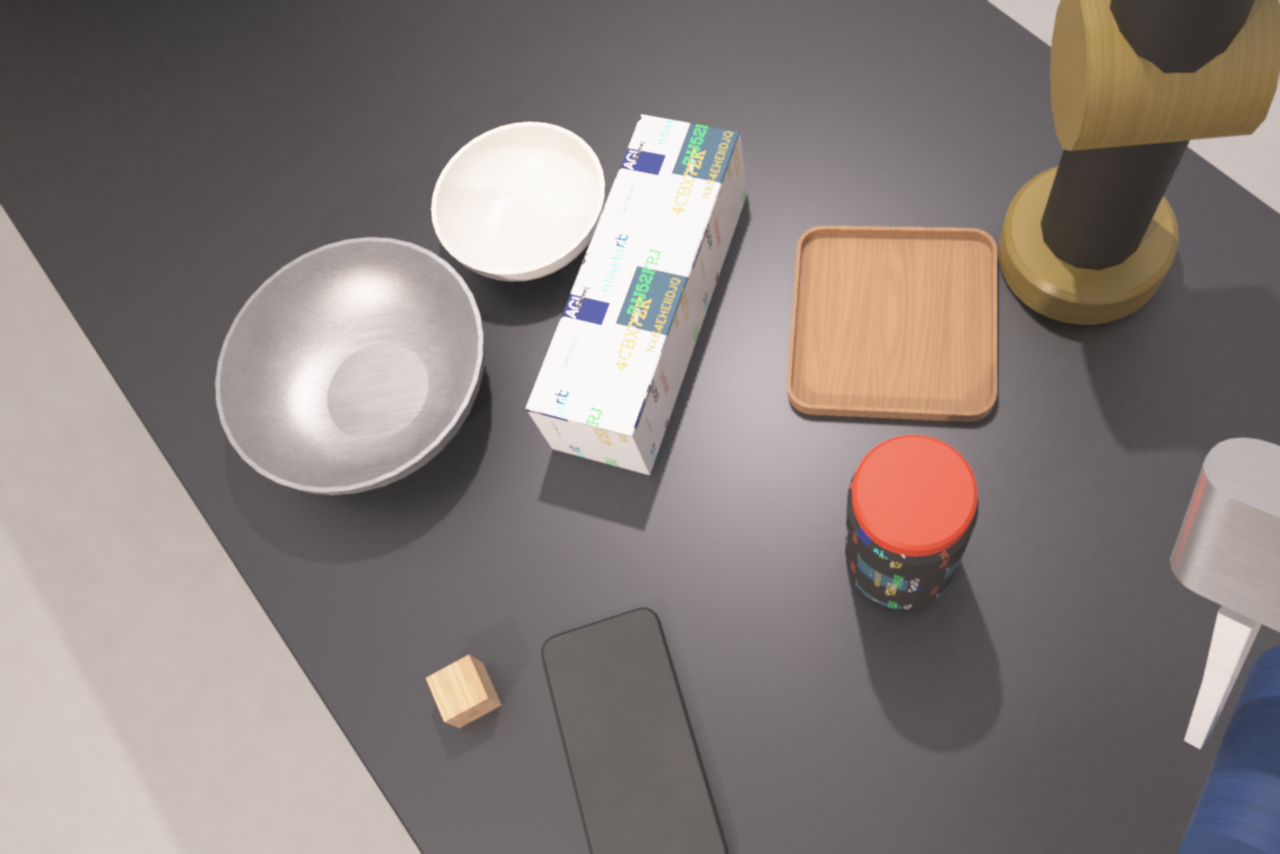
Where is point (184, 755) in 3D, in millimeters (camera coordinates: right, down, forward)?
(-613, 442, 1493)

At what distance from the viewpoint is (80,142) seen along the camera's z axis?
2.958ft

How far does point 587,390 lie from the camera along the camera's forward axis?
0.67 meters

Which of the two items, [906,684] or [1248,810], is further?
[906,684]

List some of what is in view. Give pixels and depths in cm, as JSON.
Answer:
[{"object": "tray", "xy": [894, 323], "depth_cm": 72.4}, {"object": "bowl", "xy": [351, 366], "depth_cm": 77.7}]

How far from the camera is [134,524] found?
1637 millimetres

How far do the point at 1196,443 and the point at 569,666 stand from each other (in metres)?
0.40

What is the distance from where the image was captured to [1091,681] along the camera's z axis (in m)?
0.63

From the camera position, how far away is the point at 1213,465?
0.38 m

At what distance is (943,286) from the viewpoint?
72.8cm

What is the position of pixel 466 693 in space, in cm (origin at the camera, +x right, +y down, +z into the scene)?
(-10.2, 15.7, 65.2)

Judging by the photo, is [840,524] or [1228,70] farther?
[840,524]

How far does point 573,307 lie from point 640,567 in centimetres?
16.7

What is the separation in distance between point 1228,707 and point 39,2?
1.06 m

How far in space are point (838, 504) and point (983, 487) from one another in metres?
0.09

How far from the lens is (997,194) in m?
0.75

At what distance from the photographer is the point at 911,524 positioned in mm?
547

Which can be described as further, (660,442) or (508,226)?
(508,226)
